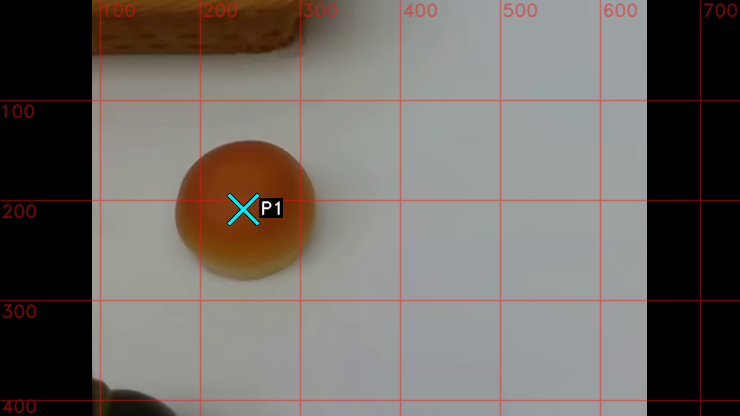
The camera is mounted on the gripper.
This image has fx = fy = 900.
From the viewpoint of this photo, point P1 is 41.2 cm away.
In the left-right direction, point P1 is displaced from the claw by 6.8 cm to the left.
